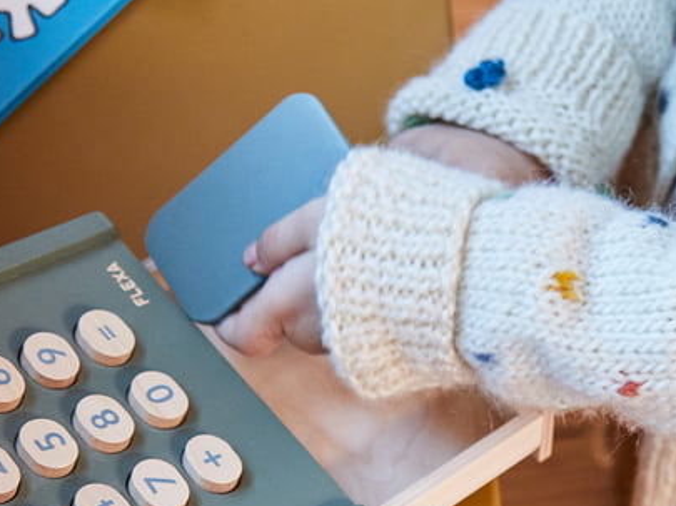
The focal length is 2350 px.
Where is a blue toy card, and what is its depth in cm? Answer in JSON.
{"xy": [242, 204], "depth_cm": 82.0}
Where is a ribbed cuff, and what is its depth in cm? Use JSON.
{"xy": [396, 271], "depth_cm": 79.6}
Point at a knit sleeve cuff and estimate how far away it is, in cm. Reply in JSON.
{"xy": [534, 91], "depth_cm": 90.3}
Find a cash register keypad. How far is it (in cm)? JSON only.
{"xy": [72, 436], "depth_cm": 73.4}
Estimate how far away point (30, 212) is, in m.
0.846
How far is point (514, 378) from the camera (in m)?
0.794
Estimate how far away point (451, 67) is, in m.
0.895
